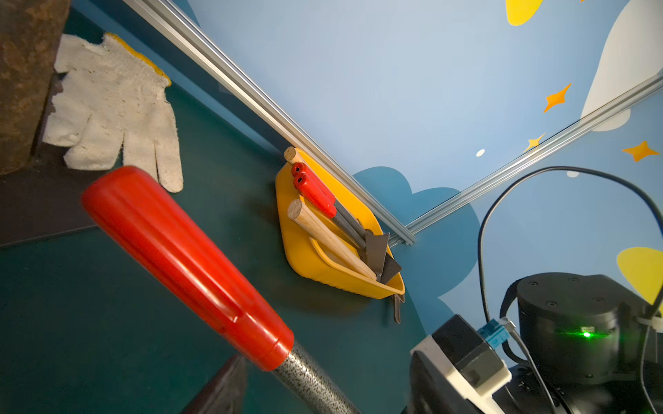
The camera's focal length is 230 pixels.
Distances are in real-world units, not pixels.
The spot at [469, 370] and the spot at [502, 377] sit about 1.8 cm from each other.
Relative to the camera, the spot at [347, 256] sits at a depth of 35.8 cm.
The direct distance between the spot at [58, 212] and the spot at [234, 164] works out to 21.6 cm.
